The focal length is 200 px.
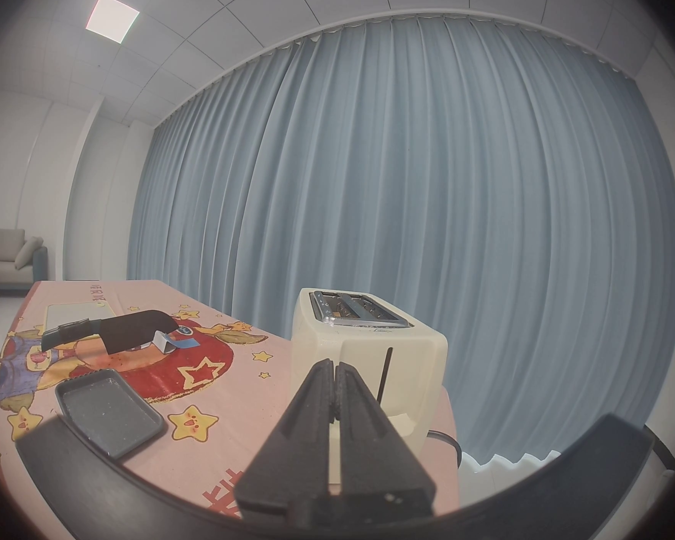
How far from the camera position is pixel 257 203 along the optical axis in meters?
1.114

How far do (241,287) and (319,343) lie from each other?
3.850 feet

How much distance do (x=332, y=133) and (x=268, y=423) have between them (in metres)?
1.199

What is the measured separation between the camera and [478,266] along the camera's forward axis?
0.725 metres

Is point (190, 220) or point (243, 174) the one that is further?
point (190, 220)

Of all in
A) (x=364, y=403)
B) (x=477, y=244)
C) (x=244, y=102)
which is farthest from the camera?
(x=244, y=102)

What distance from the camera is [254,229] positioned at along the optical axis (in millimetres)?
1124

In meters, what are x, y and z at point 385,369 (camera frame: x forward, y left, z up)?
(0.140, -0.036, -0.076)

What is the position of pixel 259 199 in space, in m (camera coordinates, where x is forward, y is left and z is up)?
(1.112, 0.475, 0.426)

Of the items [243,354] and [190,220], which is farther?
[190,220]

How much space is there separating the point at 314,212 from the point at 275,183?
33.3 cm

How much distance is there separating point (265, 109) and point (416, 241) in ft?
4.518

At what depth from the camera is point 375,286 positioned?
2.845 feet

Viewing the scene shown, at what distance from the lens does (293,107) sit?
1.015m

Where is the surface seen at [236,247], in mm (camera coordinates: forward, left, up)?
(1170, 639, 141)

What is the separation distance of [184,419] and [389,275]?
0.818m

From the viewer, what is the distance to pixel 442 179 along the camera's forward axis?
2.513 ft

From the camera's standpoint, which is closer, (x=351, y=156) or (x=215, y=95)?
(x=351, y=156)

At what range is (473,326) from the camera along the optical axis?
73.3 centimetres

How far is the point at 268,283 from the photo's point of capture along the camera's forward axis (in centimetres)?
109.1

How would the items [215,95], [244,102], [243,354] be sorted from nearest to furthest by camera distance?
1. [243,354]
2. [244,102]
3. [215,95]

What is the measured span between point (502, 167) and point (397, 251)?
63.2cm

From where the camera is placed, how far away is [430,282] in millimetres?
792
